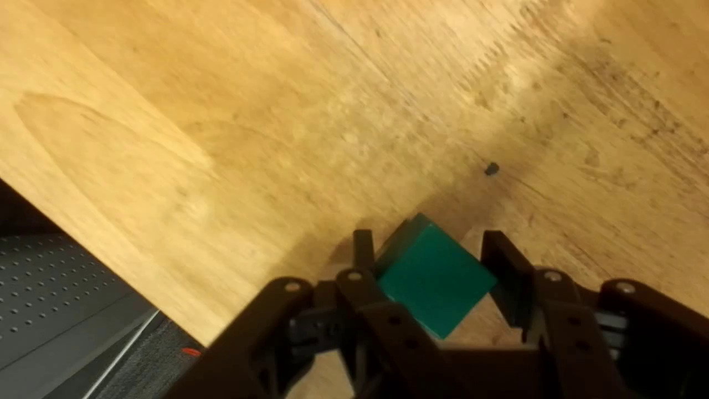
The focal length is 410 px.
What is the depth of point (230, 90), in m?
0.18
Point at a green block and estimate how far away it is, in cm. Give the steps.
Location: (434, 279)
Edge pixels: (389, 240), (470, 310)
Size in pixels = √((470 − 389)² + (310 − 240)²) = 107 px
True size ≈ 4.3 cm
Depth = focal length × true size / size in pixels = 410 × 4.3 / 107 = 16.5 cm
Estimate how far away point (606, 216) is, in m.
0.18
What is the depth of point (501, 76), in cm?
17.6
